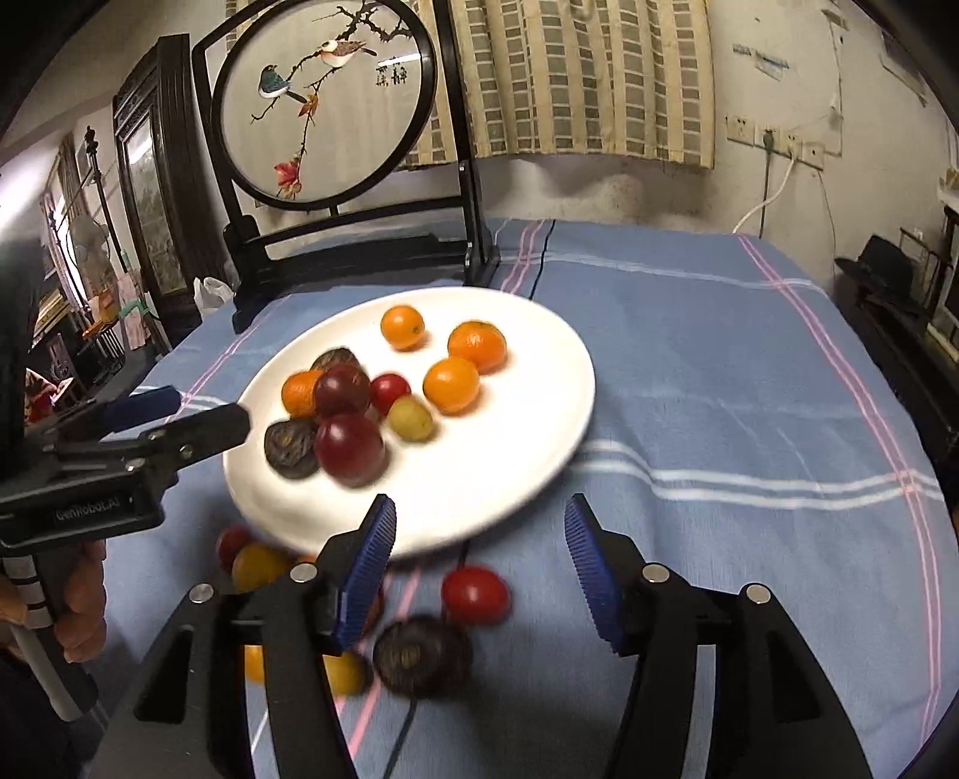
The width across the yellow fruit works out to 3.1 centimeters.
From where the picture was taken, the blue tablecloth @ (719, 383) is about 24.2 centimeters away.
